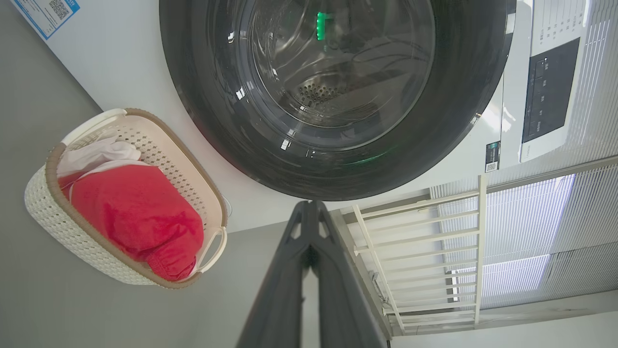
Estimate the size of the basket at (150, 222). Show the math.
True size ≈ 29.9 cm
Endpoints: (65, 137), (201, 273)
Size in the image = sqrt((201 - 65)^2 + (273 - 137)^2) = 192 px
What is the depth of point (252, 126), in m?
0.43
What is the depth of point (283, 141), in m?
0.46
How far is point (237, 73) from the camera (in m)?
0.40
